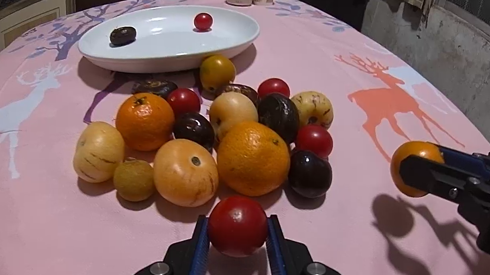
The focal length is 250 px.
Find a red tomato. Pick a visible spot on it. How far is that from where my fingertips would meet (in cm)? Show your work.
Where the fingertips would meet: at (236, 226), depth ≈ 13.1 cm
Red tomato: at (237, 225), depth ≈ 10.8 cm
Forward = object depth - fingertip depth = 10.8 - 13.1 = -2.3 cm
Right of the fingertips ≈ 0.1 cm
Down from the fingertips ≈ -0.7 cm
Total distance = √(forward² + right² + down²) = √((-2.3)² + 0.1² + (-0.7)²) = 2.4 cm
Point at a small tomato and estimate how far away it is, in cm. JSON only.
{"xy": [203, 21], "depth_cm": 34.1}
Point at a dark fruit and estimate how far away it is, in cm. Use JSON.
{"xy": [123, 35], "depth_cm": 29.7}
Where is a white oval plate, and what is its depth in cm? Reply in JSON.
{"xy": [232, 37], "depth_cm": 33.9}
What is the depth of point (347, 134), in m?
0.221
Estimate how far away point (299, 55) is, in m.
0.336
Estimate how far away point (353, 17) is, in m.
1.409
